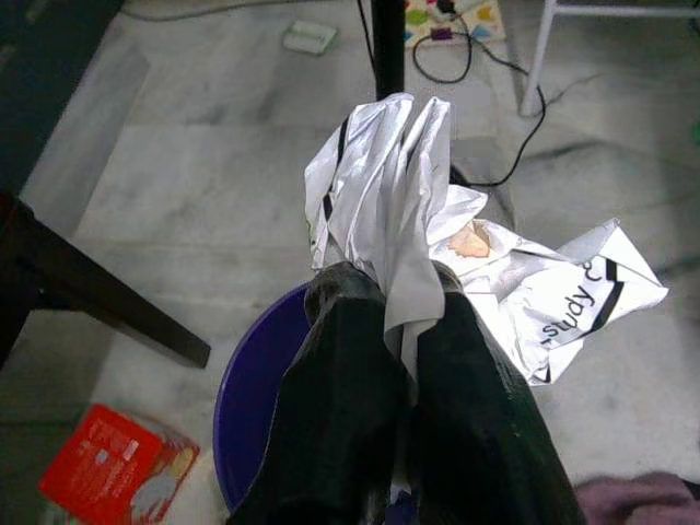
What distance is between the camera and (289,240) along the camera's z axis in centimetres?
79.6

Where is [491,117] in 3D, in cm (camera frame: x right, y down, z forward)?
(27.6, -27.7, 86.3)

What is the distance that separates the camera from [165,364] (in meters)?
0.727

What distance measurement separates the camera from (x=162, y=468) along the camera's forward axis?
581mm

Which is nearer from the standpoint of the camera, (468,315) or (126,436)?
(468,315)

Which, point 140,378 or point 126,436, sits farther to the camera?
point 140,378

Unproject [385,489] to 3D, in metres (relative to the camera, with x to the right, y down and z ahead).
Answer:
(0.005, 0.031, 0.061)

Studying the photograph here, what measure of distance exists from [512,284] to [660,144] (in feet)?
2.996

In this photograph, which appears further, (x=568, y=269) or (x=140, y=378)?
(x=140, y=378)

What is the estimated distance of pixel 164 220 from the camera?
32.78 inches

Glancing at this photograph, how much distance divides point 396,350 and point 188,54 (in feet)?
3.716

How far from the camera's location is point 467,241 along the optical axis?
0.115m

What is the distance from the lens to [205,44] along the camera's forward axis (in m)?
1.026

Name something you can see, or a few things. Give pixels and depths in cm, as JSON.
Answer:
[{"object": "crumpled wrapper", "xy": [410, 224], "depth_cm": 8.2}]

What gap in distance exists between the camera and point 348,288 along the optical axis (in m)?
0.075

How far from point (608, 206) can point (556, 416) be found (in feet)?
1.255

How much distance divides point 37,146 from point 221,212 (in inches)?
17.05

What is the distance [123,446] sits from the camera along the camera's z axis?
0.553 m
